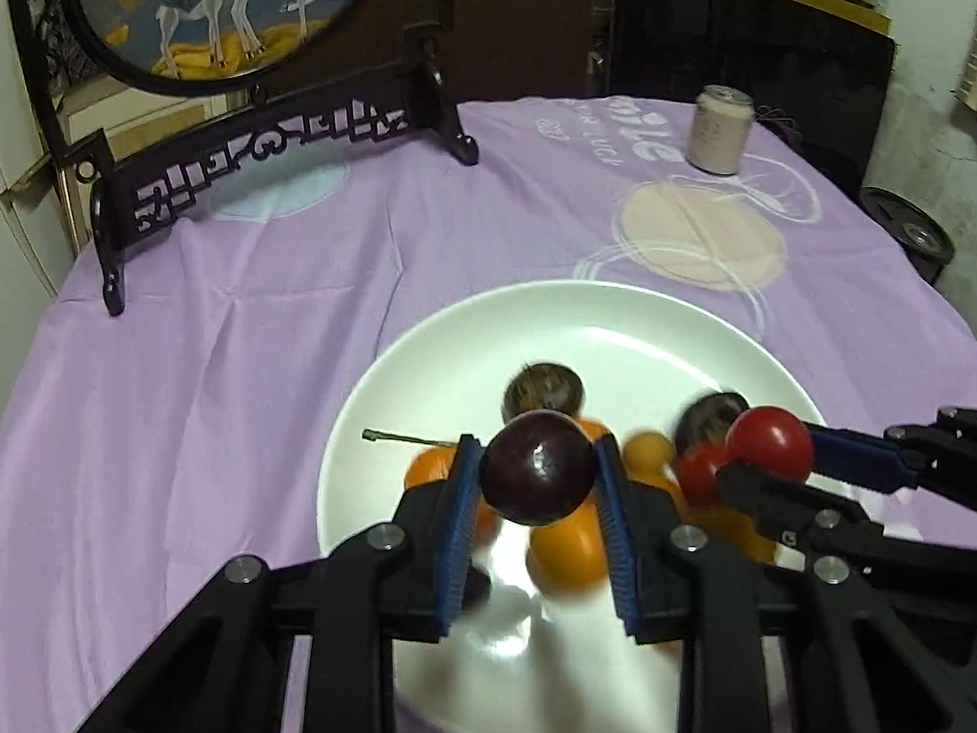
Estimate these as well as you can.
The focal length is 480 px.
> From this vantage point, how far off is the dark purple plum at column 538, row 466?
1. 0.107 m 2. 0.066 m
1
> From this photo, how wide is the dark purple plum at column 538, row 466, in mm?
27 mm.
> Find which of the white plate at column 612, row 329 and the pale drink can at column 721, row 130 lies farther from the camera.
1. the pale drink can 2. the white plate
1
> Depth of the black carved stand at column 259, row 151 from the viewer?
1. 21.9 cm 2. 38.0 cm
2
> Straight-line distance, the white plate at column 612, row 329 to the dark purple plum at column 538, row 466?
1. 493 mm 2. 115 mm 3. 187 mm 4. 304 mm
3
